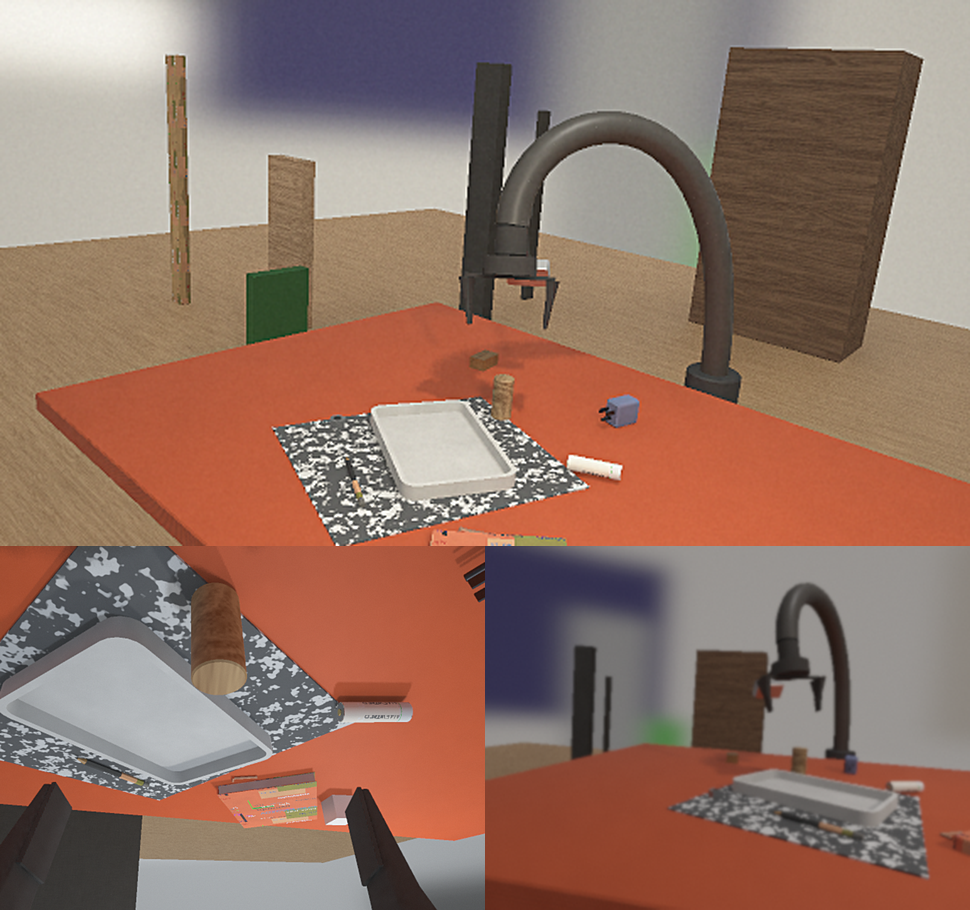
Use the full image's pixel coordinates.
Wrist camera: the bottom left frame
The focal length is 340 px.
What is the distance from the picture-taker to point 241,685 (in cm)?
18.3

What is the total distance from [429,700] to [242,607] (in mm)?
214

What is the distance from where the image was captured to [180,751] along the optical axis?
1.207ft

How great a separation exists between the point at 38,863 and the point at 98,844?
5.488 ft

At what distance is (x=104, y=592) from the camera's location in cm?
19.5

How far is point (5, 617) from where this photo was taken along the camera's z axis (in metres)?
0.21

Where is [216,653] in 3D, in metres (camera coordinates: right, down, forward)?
(-0.013, -0.036, 0.167)

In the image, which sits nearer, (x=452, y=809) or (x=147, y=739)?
(x=147, y=739)

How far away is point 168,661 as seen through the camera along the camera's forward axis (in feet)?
0.75

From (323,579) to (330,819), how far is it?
1.409 ft

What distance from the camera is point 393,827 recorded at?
0.79 metres

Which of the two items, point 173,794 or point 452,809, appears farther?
point 452,809

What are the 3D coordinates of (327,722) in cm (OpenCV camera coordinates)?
(8.5, -0.6, 34.2)

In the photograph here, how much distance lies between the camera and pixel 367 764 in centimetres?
45.0

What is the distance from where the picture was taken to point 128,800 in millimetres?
502

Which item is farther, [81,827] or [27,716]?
[81,827]

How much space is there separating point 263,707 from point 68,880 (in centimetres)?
153.5
